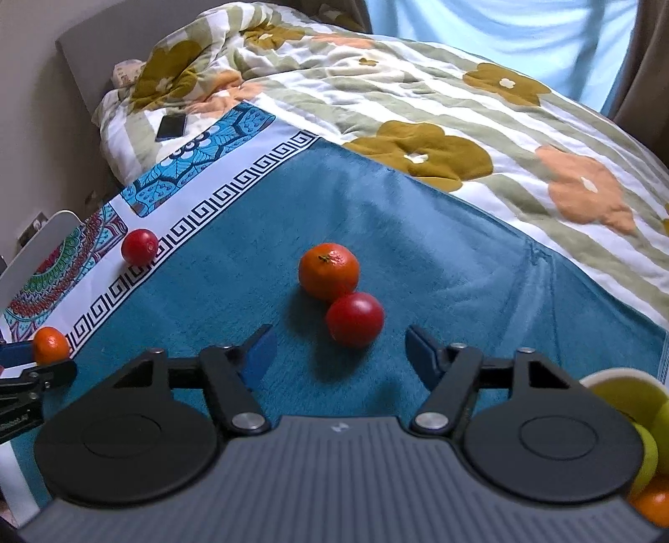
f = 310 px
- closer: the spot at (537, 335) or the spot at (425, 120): the spot at (537, 335)
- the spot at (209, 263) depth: 21.6 cm
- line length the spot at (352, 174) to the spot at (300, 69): 80.1 cm
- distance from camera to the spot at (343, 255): 18.2 cm
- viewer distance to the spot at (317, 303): 19.5 cm
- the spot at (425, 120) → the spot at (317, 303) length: 60.7 cm
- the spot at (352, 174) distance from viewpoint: 26.4 cm
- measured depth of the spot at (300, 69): 85.6 cm
